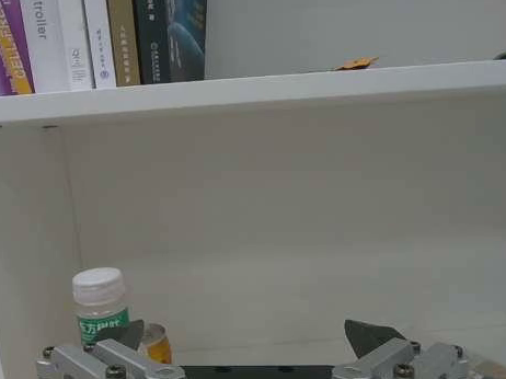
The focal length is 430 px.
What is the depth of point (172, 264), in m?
0.591
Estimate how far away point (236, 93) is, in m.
0.314
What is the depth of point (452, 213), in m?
0.582
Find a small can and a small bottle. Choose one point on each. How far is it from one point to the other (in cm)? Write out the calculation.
Small can: at (153, 343), depth ≈ 45.9 cm
Small bottle: at (98, 288), depth ≈ 33.2 cm
Offset across the image ≈ 7.9 cm
Depth offset = 45.9 - 33.2 = 12.7 cm
Straight-line distance = √(offset across the image² + depth offset²) = √(7.9² + 12.7²) = 15.0 cm
